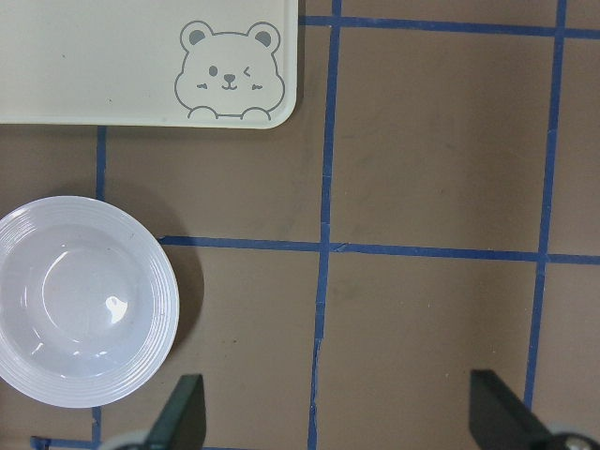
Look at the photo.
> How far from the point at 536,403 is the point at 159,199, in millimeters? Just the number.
480
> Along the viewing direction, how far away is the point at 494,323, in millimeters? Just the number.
482
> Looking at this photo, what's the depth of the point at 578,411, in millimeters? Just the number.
489
